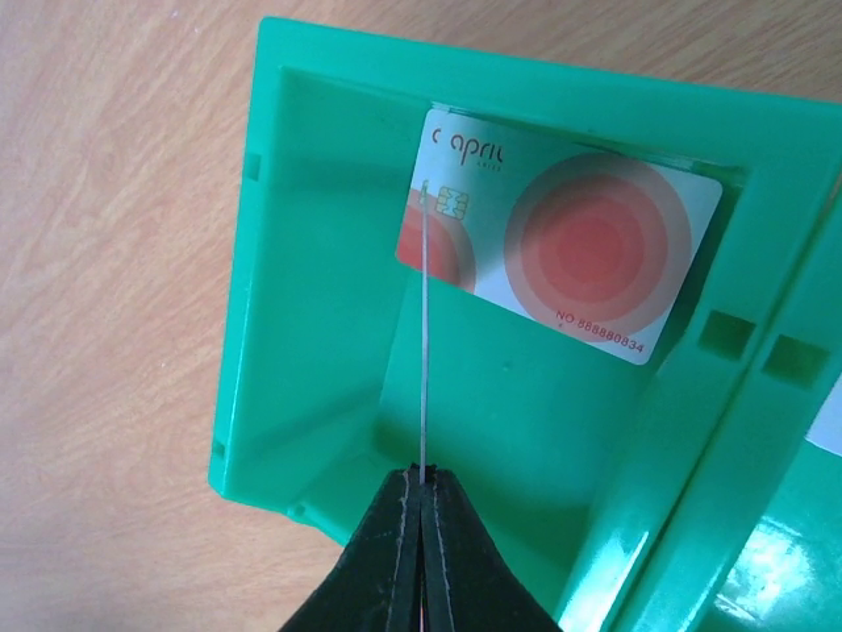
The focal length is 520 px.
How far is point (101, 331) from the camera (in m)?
0.352
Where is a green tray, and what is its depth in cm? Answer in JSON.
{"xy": [574, 444], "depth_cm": 17.8}
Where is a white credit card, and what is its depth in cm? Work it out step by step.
Pixel: (576, 237)
Endpoints: (408, 198), (686, 274)
Span in the image = √((686 - 408)² + (274 - 198)²) = 288 px
Real span ≈ 9.0 cm
Distance = focal length · real span / span in the image = 520 · 9.0 / 288 = 16.2 cm
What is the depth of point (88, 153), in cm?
32.2
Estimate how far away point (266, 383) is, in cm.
15.9
